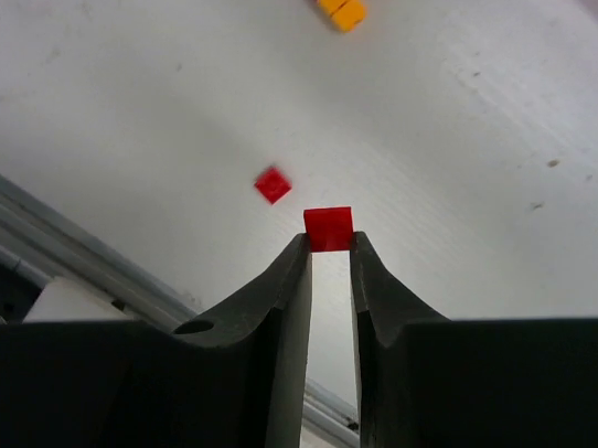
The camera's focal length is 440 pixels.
The span of the small red lego at 329,226 from edge to edge is 0.6 inches.
The camera sees the small red lego at 329,226 at a depth of 5.7 inches.
